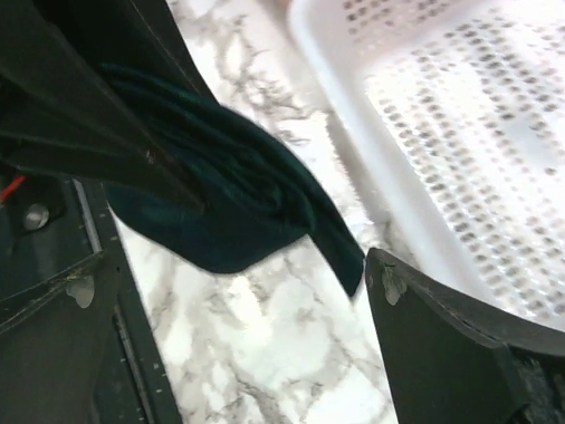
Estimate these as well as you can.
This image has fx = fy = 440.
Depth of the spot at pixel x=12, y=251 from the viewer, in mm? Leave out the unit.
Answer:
474
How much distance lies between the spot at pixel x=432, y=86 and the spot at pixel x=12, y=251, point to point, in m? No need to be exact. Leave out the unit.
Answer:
0.47
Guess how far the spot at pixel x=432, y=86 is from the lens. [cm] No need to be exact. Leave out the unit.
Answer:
40
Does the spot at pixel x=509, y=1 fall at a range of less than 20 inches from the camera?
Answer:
Yep.
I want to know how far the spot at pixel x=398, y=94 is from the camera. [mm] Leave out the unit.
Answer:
410
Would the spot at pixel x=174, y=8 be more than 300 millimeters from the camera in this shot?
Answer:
Yep.
